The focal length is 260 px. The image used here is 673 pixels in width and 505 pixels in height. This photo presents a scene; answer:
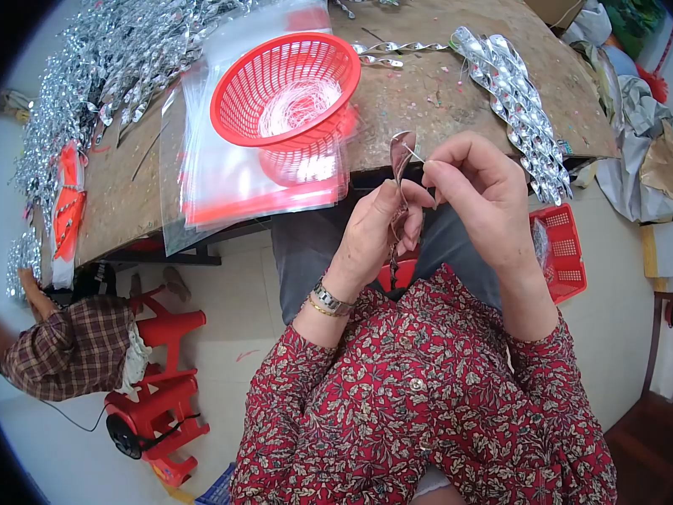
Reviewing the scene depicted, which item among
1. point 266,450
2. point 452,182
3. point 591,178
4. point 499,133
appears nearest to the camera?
point 452,182

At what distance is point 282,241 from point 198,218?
14.0 cm

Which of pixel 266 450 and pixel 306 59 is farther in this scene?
pixel 306 59

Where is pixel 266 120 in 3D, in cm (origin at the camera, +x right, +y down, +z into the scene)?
(-10.1, -18.5, 32.2)

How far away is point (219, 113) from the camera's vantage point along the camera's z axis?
0.268 m

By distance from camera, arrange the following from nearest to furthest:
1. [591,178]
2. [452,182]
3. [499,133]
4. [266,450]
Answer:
[452,182] → [266,450] → [499,133] → [591,178]

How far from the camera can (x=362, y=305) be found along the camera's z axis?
38.4 cm

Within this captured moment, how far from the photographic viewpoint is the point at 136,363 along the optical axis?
0.690 m

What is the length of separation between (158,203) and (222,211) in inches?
6.43

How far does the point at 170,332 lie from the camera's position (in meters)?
0.925

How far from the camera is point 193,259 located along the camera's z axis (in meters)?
1.081

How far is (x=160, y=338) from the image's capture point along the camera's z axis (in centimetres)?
88.1

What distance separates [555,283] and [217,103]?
134.3 centimetres

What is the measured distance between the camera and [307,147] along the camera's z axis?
1.049 feet

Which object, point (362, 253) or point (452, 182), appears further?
point (362, 253)

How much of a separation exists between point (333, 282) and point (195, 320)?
3.580ft

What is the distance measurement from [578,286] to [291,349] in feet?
3.808

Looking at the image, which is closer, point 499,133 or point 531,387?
point 531,387

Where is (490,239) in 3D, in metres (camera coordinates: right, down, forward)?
(0.108, -0.010, 0.160)

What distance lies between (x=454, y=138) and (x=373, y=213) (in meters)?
0.100

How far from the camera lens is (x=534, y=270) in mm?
171

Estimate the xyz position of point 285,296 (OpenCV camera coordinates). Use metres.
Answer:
(-0.086, 0.074, 0.425)

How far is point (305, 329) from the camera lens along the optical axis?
28.6 cm
